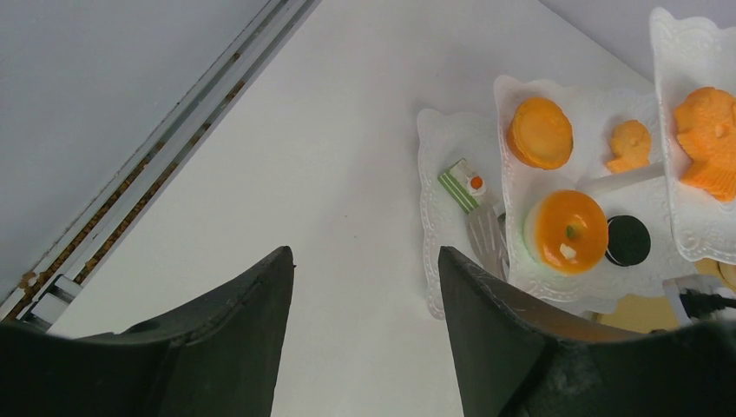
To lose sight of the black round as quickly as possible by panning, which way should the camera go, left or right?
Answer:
left
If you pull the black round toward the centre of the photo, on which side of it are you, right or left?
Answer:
left
